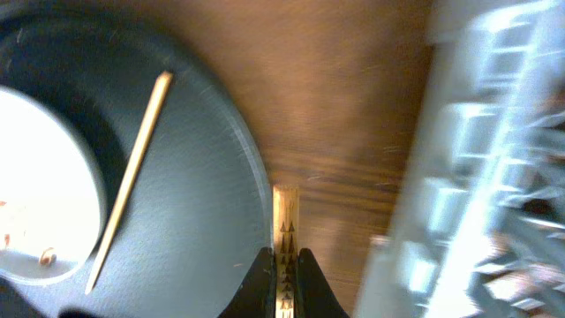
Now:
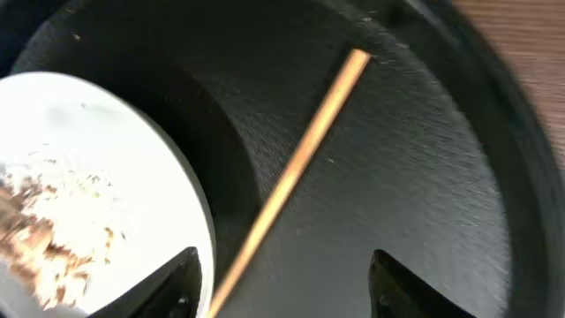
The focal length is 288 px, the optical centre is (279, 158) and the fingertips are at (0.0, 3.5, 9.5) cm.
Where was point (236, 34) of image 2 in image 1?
[101, 64]
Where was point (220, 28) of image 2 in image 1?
[92, 61]
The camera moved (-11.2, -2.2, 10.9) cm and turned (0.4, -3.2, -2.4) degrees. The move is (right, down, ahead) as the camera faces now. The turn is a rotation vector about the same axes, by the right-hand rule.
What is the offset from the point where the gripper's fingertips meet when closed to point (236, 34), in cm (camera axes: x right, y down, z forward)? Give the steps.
Same point in image 1: (101, 64)
Lens distortion: small
With the camera's turn undone = (101, 64) rotated by (-0.4, 3.2, 2.4) degrees = (127, 62)
Shift in x = 127 − 236 = -109 px
Pixels from centre = 127 − 279 = -152 px
Depth = (focal length × move right − pixels from centre × move ahead) / shift = (288 × (-11.2) − (-152) × 10.9) / (-109) = (-3225.6 − (-1656.8)) / (-109) = -1568.8 / (-109) = 14.4 cm
Right of the camera = (x − centre x) × depth / focal length = (236 − 279) × 14.4 / 288 = -2.2 cm
Down from the camera = (y − centre y) × depth / focal length = (34 − 158) × 14.4 / 288 = -6.2 cm
Offset = (right, down, depth) − fingertips = (-2.2, -6.2, 14.4) − (0.0, 3.5, 9.5) = (-2.2, -9.7, 4.9) cm
Would the fingertips close on that exact spot? no
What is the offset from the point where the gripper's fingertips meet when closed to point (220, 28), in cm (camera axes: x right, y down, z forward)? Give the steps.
Same point in image 1: (92, 61)
Lens distortion: small
With the camera's turn undone = (92, 61) rotated by (-0.4, 3.2, 2.4) degrees = (118, 59)
Shift in x = 118 − 220 = -102 px
Pixels from centre = 118 − 279 = -161 px
Depth = (focal length × move right − pixels from centre × move ahead) / shift = (288 × (-11.2) − (-161) × 10.9) / (-102) = (-3225.6 − (-1754.9)) / (-102) = -1470.7 / (-102) = 14.4 cm
Right of the camera = (x − centre x) × depth / focal length = (220 − 279) × 14.4 / 288 = -3.0 cm
Down from the camera = (y − centre y) × depth / focal length = (28 − 158) × 14.4 / 288 = -6.5 cm
Offset = (right, down, depth) − fingertips = (-3.0, -6.5, 14.4) − (0.0, 3.5, 9.5) = (-3.0, -10.0, 4.9) cm
Would the fingertips close on that exact spot? no
